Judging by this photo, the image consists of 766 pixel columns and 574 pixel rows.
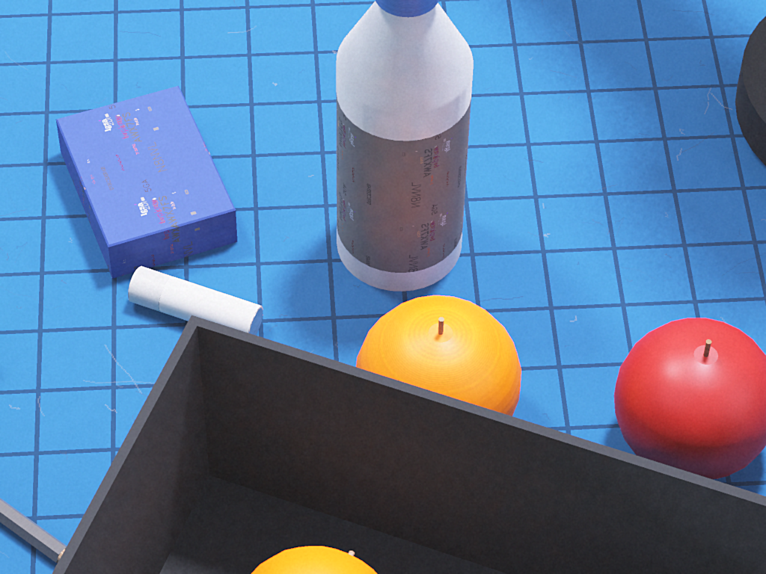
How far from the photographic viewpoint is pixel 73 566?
922 mm

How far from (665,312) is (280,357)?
24.6 centimetres

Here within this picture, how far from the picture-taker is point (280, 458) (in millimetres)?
1047

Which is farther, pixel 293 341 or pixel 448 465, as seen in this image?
pixel 293 341

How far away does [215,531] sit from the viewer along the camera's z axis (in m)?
1.063

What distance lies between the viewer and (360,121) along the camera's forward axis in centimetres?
106.4

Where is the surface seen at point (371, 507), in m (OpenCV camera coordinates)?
(-0.005, 0.100, 1.050)

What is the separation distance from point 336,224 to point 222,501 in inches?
6.45

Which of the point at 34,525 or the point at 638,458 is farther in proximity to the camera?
the point at 34,525

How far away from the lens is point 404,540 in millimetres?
1061

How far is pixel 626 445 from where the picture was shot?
109.8 cm

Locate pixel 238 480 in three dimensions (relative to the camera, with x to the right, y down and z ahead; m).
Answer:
(-0.067, 0.090, 1.075)

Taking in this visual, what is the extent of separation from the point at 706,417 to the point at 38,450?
1.028ft

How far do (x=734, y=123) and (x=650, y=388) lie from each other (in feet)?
0.763

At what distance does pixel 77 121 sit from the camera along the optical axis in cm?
118.4

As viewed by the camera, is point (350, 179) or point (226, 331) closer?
point (226, 331)

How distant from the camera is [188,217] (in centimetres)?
114.5
